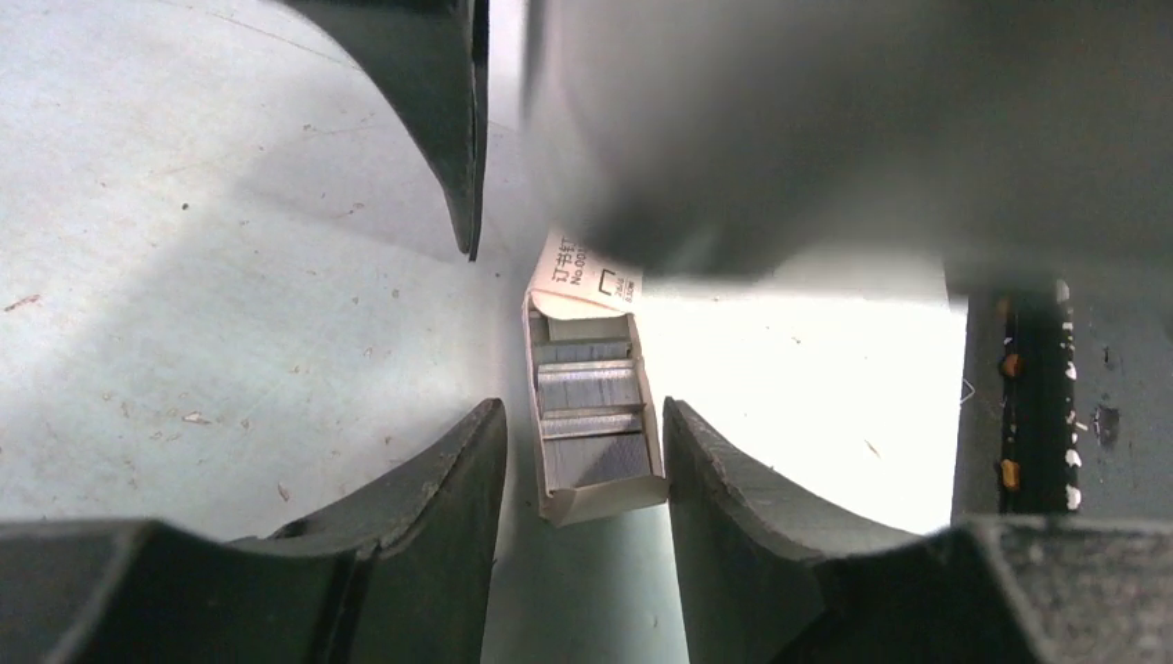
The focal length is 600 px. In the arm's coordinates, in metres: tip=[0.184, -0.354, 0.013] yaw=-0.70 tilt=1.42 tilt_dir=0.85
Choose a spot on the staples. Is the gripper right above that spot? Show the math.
Staples: at (592, 401)
Where the gripper would land: (583, 404)
Gap right in the picture ~ 0.002 m
Gap up in the picture ~ 0.001 m
Picture right, in the arm's axes = (cos(yaw), sin(yaw)) = (cos(-0.70), sin(-0.70)) = (0.765, -0.644)
Picture up, in the arm's axes = (-sin(yaw), cos(yaw)) = (0.644, 0.765)
Move = gap right * picture right + gap up * picture up = 0.002 * (0.765, -0.644) + 0.001 * (0.644, 0.765) = (0.002, -0.001) m
Goal = tip + move = (0.184, -0.354) + (0.002, -0.001) = (0.186, -0.355) m
Length of the move = sqrt(0.002**2 + (-0.001)**2) = 0.002 m
Lined up (within 0.02 m)? 0.002 < 0.02, so yes
